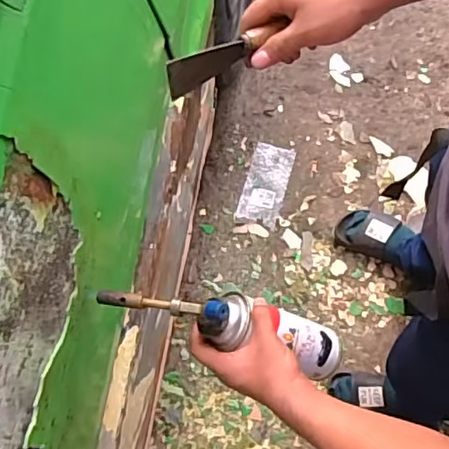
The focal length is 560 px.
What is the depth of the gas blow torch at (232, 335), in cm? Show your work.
Endpoints: (100, 291), (329, 376)
True span ≈ 26.2 cm
Apparent span = √((329 - 100)² + (376 - 291)²) = 244 px
Distance from the camera = focal length × true span / apparent span = 560 × 26.2 / 244 = 60.1 cm
